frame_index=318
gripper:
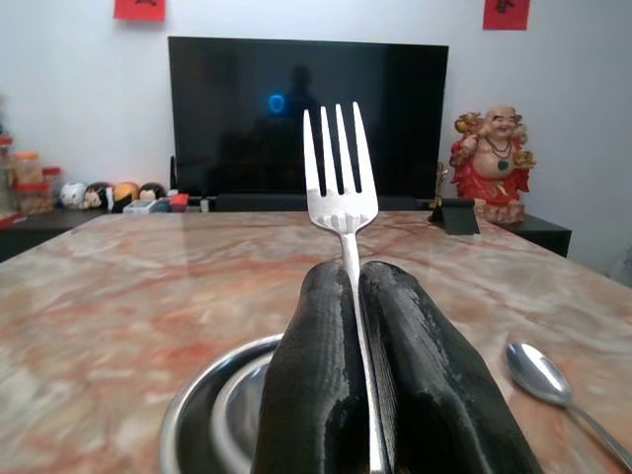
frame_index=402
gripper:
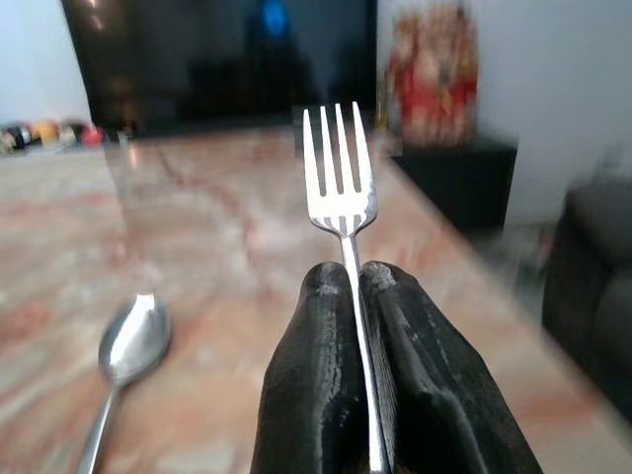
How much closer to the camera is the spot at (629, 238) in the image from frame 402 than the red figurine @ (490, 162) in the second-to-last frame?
66.5 centimeters.
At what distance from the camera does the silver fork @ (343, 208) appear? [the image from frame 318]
Roughly 12.9 centimeters.
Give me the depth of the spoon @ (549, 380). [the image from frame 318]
Roughly 29.8 centimeters.
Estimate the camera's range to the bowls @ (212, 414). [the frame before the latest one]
Roughly 22.4 centimeters.
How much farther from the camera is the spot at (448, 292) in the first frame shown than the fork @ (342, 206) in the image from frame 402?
36.5 centimeters.
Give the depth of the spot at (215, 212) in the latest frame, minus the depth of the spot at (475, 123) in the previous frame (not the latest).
-107.1 centimeters.
